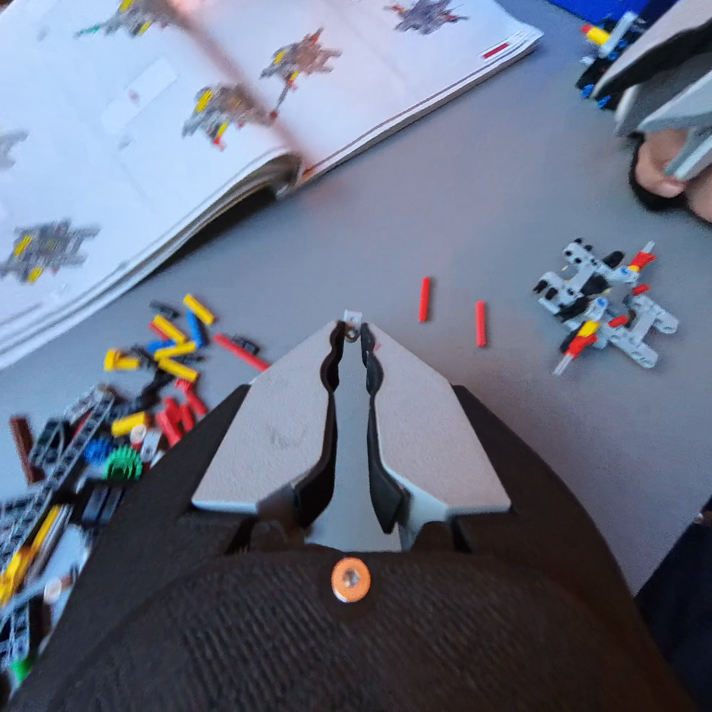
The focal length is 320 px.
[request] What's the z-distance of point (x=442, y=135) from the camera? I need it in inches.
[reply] About 10.0 in
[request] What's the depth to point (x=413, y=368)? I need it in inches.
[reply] About 4.0 in
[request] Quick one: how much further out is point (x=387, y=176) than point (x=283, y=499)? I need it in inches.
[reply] About 6.8 in
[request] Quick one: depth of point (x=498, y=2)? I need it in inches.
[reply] About 11.5 in
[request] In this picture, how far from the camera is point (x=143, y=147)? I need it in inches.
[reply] About 7.7 in
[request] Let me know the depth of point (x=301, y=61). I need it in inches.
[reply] About 9.8 in
